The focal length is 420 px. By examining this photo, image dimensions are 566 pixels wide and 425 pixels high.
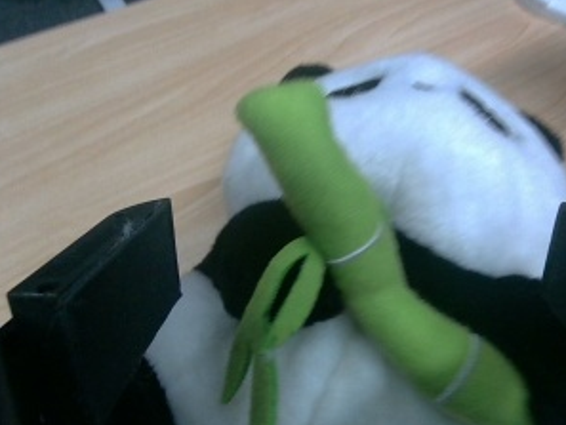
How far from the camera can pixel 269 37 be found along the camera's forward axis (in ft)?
1.044

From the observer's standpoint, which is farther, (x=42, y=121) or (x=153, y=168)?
(x=42, y=121)

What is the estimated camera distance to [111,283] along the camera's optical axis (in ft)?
0.237

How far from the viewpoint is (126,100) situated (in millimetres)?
291

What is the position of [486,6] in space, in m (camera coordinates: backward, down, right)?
(-0.329, -0.173, 0.171)

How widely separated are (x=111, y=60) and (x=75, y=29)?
0.051 metres

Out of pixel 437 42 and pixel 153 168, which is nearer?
pixel 153 168

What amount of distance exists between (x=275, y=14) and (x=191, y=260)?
0.715 feet

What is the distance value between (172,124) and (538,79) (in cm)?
26.1

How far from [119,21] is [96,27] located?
0.058 ft

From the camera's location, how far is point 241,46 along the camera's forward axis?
314 mm

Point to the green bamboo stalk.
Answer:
[347,235]

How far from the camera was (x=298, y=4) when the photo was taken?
0.339 m

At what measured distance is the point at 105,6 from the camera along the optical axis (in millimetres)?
1346

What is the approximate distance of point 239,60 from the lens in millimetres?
307

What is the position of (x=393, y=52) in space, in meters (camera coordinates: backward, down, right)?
(-0.304, -0.121, 0.084)

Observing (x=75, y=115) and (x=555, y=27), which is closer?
(x=75, y=115)

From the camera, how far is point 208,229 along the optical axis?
23.5cm
